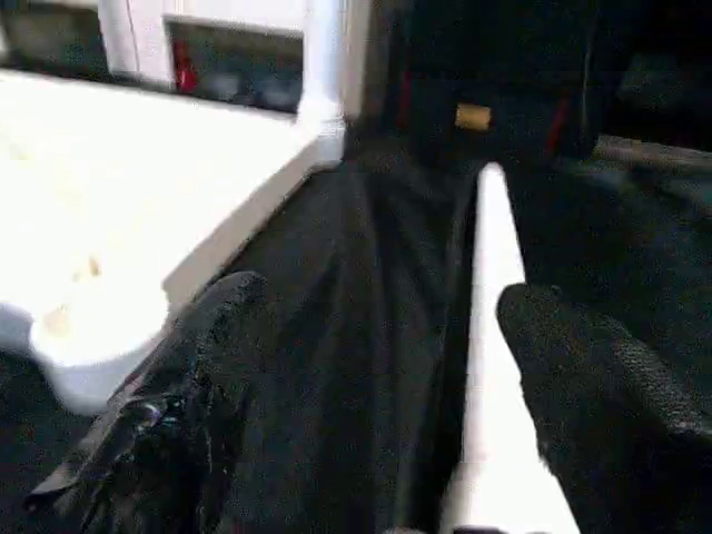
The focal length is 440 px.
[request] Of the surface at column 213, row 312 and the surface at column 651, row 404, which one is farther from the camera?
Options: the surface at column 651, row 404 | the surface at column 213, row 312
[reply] the surface at column 213, row 312
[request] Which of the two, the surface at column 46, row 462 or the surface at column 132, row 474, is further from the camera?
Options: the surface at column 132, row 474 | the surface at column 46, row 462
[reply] the surface at column 46, row 462
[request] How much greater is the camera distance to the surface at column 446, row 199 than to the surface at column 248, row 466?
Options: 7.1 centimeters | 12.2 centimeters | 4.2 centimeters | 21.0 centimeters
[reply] 21.0 centimeters
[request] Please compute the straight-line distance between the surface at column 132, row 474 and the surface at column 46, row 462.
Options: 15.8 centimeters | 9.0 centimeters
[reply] 15.8 centimeters
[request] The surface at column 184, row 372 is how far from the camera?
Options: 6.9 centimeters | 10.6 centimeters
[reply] 6.9 centimeters
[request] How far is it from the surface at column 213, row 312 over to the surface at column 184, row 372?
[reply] 1.7 centimeters
